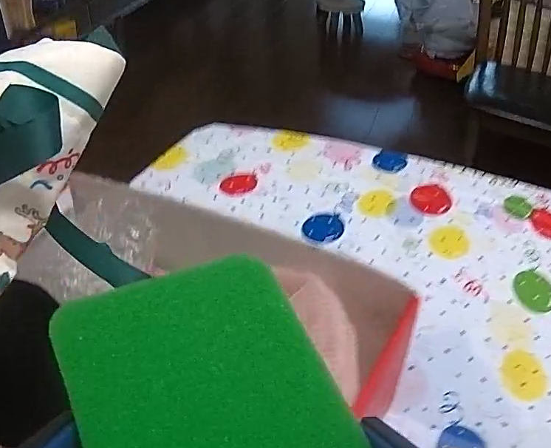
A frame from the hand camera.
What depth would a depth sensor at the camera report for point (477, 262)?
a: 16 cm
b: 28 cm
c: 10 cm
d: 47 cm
d
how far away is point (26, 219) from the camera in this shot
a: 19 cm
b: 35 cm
a
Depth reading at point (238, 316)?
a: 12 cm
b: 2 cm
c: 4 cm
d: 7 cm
a
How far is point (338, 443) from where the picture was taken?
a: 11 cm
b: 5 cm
a
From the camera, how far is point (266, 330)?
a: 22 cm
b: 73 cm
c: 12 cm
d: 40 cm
c
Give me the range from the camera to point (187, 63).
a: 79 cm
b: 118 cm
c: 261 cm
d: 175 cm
c
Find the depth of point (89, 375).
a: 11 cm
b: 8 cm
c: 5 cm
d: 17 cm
a
